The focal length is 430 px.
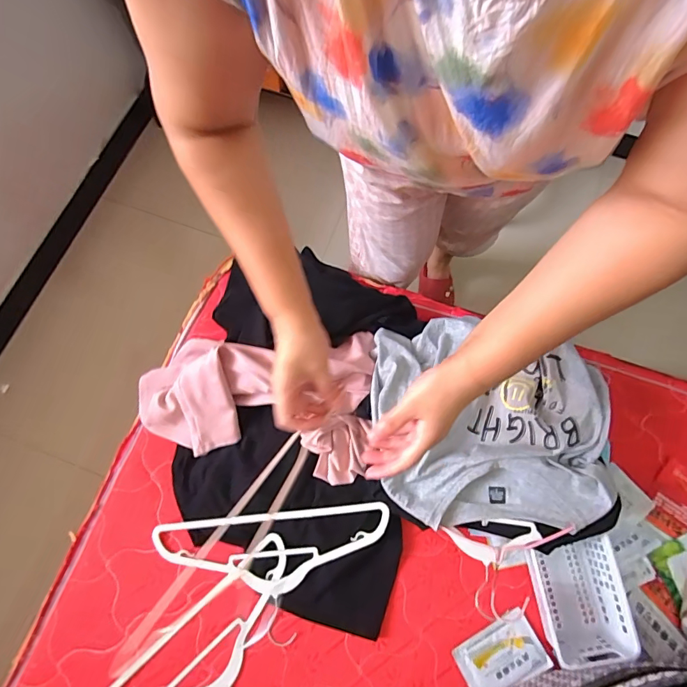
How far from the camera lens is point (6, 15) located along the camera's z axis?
3.326 feet

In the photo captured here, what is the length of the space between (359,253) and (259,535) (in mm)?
580

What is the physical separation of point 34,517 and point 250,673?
3.274 feet

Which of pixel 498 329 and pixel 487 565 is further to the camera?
pixel 487 565

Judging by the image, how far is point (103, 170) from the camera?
4.386 feet

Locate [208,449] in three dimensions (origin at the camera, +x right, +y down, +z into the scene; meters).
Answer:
(-0.244, 0.192, 0.772)

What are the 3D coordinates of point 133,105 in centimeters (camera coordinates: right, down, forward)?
(-67.2, -76.2, 137.0)

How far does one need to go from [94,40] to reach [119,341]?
2.919ft

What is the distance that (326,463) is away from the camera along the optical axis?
762mm

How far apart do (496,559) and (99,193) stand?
4.799 feet

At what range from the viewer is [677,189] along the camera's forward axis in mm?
303

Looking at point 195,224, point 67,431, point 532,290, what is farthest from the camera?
point 195,224

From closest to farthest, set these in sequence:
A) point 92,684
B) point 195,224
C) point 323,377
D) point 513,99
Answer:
point 513,99
point 323,377
point 92,684
point 195,224

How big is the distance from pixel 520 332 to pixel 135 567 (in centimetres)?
73.4

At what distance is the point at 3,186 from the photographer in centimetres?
109.8

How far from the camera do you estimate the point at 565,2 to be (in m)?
0.203

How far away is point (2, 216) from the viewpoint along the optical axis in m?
1.116

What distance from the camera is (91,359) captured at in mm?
1401

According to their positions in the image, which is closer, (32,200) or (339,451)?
(339,451)

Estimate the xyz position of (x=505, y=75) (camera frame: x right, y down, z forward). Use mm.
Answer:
(90, -149, 238)

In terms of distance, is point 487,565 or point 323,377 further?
point 487,565

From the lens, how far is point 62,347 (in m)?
1.344

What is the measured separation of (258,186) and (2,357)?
1.211 meters
